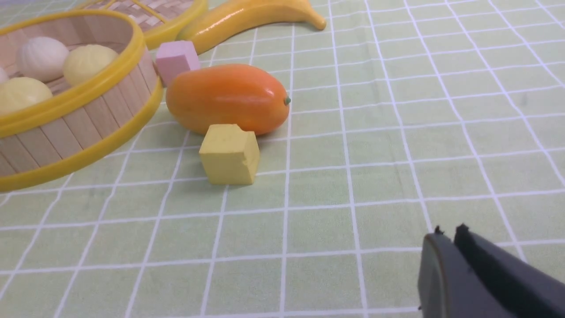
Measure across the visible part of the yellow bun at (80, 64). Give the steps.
Actual span ≈ 4.9 cm
Edges: (64, 77), (105, 46)
Span in pixels = √((105 − 64)² + (77 − 46)²) = 51 px
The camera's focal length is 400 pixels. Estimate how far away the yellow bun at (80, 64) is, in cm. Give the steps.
Distance = focal length × actual span / span in pixels = 400 × 4.9 / 51 = 38.4 cm
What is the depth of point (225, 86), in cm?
32.1
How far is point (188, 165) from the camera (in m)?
0.339
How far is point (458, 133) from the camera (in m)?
0.309
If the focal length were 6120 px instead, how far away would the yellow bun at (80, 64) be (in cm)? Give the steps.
Distance = focal length × actual span / span in pixels = 6120 × 4.9 / 51 = 588.0 cm
